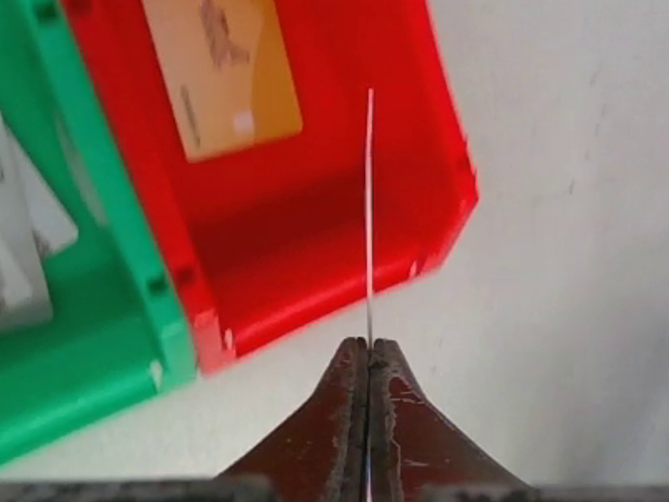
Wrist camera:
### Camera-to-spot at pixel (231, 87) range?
The distance from the camera to the spot at pixel (231, 87) is 31.0 cm.

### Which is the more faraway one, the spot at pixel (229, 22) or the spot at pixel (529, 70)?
Measured from the camera, the farther of the spot at pixel (229, 22) and the spot at pixel (529, 70) is the spot at pixel (529, 70).

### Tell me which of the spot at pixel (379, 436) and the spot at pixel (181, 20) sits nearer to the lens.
Checking the spot at pixel (379, 436) against the spot at pixel (181, 20), the one with less depth is the spot at pixel (379, 436).

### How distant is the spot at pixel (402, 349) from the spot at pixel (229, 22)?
Going straight from the spot at pixel (229, 22) to the spot at pixel (402, 349) covers 18.0 cm.

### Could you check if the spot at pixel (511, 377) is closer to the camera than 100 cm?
yes

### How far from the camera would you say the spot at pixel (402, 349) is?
From the lens, the spot at pixel (402, 349) is about 37.2 cm away.

